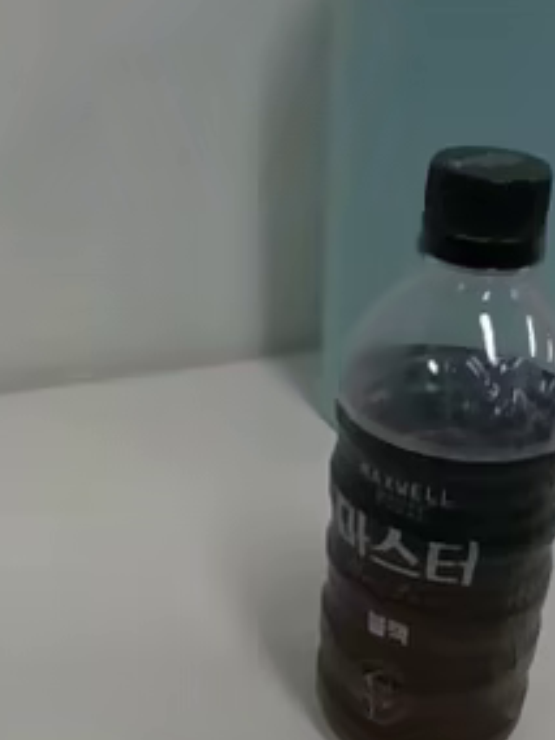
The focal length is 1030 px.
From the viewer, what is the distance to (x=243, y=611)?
0.38 m

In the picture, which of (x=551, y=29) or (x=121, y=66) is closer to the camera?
(x=551, y=29)

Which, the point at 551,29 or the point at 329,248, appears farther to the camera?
the point at 329,248

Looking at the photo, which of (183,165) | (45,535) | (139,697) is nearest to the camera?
(139,697)

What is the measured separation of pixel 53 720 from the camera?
12.83 inches

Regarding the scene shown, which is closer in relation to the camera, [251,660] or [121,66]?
[251,660]

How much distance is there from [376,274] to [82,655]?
7.74 inches

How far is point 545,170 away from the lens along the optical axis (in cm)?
25.3

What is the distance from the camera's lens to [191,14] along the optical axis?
49.7 cm

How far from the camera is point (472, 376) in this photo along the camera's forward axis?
9.98 inches

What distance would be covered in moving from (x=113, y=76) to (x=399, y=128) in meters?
0.15

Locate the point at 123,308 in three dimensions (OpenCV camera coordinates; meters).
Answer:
(-0.077, -0.029, 0.544)

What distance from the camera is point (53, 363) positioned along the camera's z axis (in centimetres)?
54.5

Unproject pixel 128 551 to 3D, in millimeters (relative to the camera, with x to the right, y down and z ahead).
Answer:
(-60, 74, 415)

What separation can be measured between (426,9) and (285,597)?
22.1 centimetres

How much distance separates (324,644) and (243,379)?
259 millimetres

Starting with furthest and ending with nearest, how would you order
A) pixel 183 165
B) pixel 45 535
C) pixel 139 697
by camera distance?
pixel 183 165, pixel 45 535, pixel 139 697

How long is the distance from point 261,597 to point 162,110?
0.24 meters

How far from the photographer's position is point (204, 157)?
52.6 centimetres

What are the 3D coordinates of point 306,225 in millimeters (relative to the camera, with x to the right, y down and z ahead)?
(16, -73, 558)

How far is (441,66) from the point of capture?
39.5 centimetres

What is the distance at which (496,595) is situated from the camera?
27.3 cm

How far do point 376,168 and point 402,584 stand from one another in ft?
0.68
